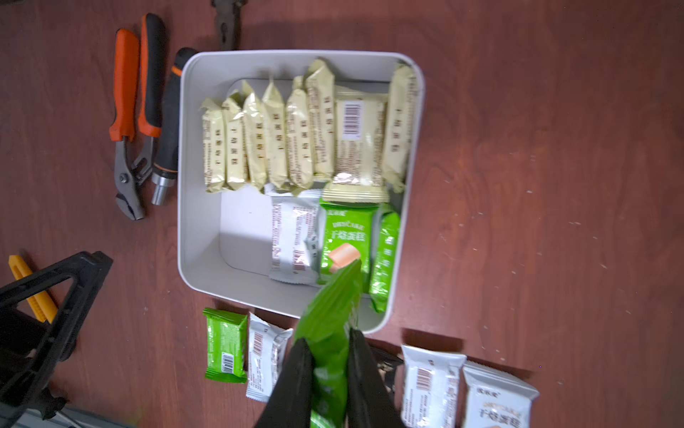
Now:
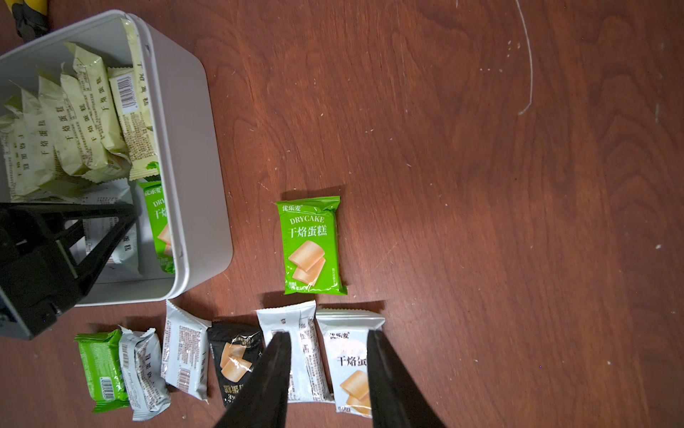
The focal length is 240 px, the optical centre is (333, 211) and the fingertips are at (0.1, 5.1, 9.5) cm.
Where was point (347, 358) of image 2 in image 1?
[489, 413]
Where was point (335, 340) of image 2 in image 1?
[481, 394]
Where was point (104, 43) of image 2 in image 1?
[352, 67]
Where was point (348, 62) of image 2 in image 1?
[577, 152]
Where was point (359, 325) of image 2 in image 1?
[512, 390]
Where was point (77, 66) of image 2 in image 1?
[311, 81]
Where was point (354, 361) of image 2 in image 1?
[495, 417]
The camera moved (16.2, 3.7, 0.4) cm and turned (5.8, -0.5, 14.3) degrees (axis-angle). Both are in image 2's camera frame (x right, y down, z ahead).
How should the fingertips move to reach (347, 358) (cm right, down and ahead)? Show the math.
In image 1: (489, 413)
Lens distortion: small
Without the rotation = (489, 413) rotated by (-5.8, 0.5, -14.3) degrees = (559, 408)
Parallax in x = 559 − 347 = 212 px
Pixels from centre = 559 − 333 = 226 px
Depth = (focal length × move right − pixels from centre × move ahead) / parallax = (240 × 16.2 − 226 × 0.4) / 212 = (3888 − 90.4) / 212 = 3797.6 / 212 = 17.9 cm
Right of the camera ≈ 1.1 cm
Down from the camera ≈ 10.2 cm
From the fingertips = (right, down, depth) − fingertips = (1.1, 10.2, 17.9) − (0.1, 5.1, 9.5) = (1.0, 5.1, 8.4) cm
Would closing now pinch that exact spot? no
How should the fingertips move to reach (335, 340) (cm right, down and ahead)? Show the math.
In image 1: (481, 394)
Lens distortion: small
Without the rotation = (481, 394) rotated by (-5.8, 0.5, -14.3) degrees = (543, 389)
Parallax in x = 543 − 335 = 208 px
Pixels from centre = 543 − 333 = 210 px
Depth = (focal length × move right − pixels from centre × move ahead) / parallax = (240 × 16.2 − 210 × 0.4) / 208 = (3888 − 84) / 208 = 3804 / 208 = 18.3 cm
Right of the camera ≈ 0.1 cm
Down from the camera ≈ 9.2 cm
From the fingertips = (right, down, depth) − fingertips = (0.1, 9.2, 18.3) − (0.1, 5.1, 9.5) = (0.0, 4.1, 8.8) cm
Would closing now pinch that exact spot? no
